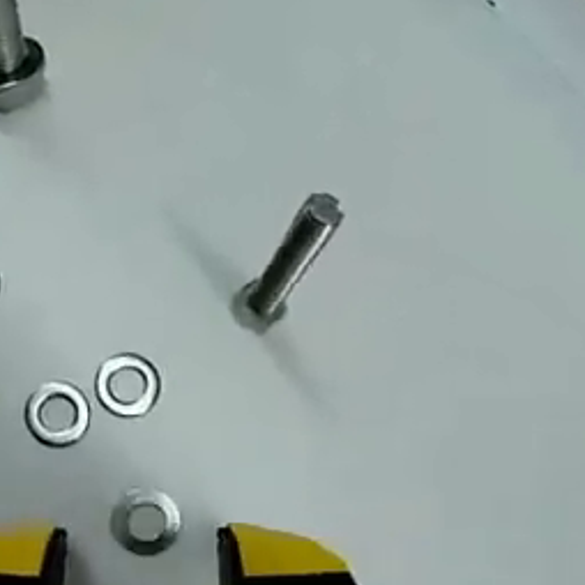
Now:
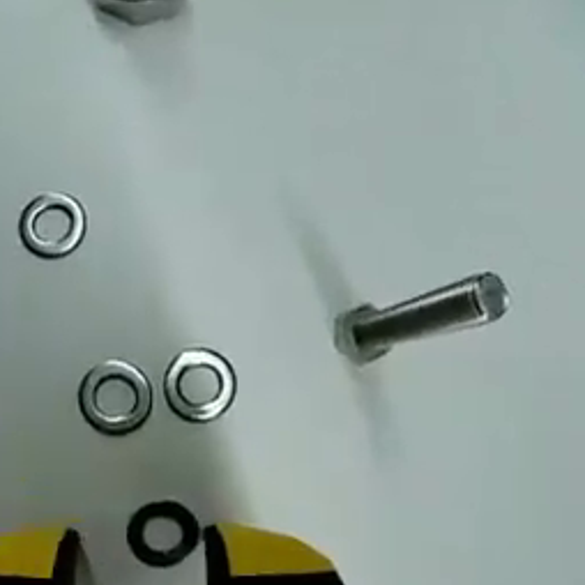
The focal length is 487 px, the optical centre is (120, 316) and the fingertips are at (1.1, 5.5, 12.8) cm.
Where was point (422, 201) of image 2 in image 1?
[281, 183]
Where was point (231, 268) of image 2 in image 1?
[128, 283]
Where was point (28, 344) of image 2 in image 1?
out of view
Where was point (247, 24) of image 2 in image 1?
[99, 86]
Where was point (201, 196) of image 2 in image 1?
[89, 233]
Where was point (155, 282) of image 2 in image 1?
[64, 311]
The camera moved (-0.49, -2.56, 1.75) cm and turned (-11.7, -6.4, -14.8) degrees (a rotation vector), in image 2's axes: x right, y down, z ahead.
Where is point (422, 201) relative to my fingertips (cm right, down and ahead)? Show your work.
Match in image 1: (281, 183)
Lens distortion: too large to triangulate
Depth: about 13.7 cm
Right of the camera: about 10.1 cm
Down from the camera: about -3.9 cm
From the fingertips = (right, down, depth) - fingertips = (10.1, -3.9, 13.7) - (1.1, 5.5, 12.8) = (9.0, -9.4, 0.9) cm
If I closed now, would that point be between the fingertips? no
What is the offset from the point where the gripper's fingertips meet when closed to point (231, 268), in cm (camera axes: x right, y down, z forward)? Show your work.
Match in image 1: (128, 283)
Lens distortion: small
Corrected for the turn = (128, 283) rotated by (11.7, 6.4, 14.8) degrees = (205, 191)
Parallax in y = 191 - 268 = -77 px
Pixels from centre = 191 - 316 = -125 px
Depth = (focal length * move down - pixels from centre * move ahead) / parallax = (487 * (-2.56) - (-125) * 1.75) / (-77) = (-1246.72 - (-218.75)) / (-77) = -1027.97 / (-77) = 13.4 cm
Right of the camera = (x - centre x) * depth / focal length = (231 - 120) * 13.4 / 487 = 3.1 cm
Down from the camera = (y - centre y) * depth / focal length = (268 - 316) * 13.4 / 487 = -1.3 cm
From the fingertips = (right, down, depth) - fingertips = (3.1, -1.3, 13.4) - (1.1, 5.5, 12.8) = (2.0, -6.8, 0.6) cm
If I closed now, would that point be between the fingertips? no
